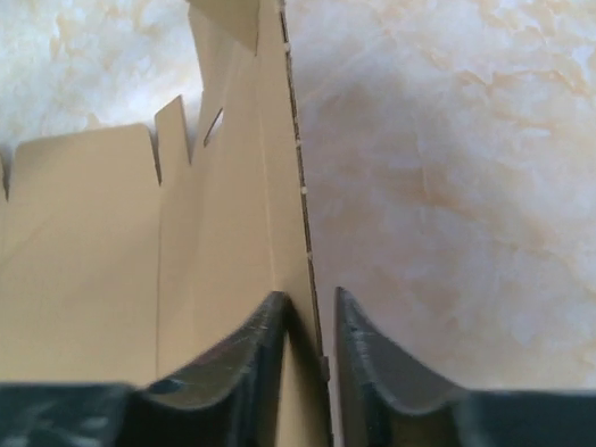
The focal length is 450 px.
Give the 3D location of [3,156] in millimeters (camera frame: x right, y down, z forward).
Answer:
(-298, -68, 468)

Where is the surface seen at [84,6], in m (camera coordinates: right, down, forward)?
(-0.217, -0.221, 0.471)

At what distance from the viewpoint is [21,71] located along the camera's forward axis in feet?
1.582

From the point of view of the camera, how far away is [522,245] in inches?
11.94

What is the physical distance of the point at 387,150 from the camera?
0.346 meters

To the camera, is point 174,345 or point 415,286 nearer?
point 415,286

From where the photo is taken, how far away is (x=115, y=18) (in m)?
0.455

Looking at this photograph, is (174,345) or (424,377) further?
(174,345)

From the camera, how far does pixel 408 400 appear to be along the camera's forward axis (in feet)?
0.212

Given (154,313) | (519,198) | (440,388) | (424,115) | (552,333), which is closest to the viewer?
(440,388)

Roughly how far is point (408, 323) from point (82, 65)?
39.9cm

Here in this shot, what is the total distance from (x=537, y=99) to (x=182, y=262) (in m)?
0.297

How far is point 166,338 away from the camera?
367mm

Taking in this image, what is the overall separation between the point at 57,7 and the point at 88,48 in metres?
0.069

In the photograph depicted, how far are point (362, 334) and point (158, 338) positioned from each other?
12.00 inches

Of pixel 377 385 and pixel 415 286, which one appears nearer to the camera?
pixel 377 385

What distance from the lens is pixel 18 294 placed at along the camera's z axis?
42.3cm

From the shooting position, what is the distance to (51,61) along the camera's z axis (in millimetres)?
471

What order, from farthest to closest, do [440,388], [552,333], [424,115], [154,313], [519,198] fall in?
[154,313] > [424,115] > [519,198] > [552,333] > [440,388]

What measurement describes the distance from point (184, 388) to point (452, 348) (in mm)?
272

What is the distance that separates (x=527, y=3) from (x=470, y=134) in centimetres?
11.0

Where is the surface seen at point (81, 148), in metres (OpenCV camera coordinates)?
(-0.205, -0.071, 0.434)

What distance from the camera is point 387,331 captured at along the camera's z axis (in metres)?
0.321
